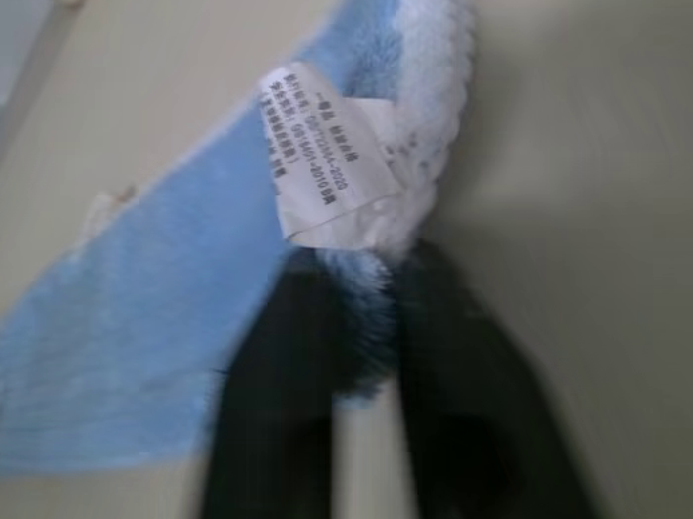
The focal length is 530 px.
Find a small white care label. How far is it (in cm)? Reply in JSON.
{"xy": [329, 169], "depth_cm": 9.0}
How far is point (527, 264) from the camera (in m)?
0.09
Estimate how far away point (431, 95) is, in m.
0.10
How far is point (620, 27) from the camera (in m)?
0.09
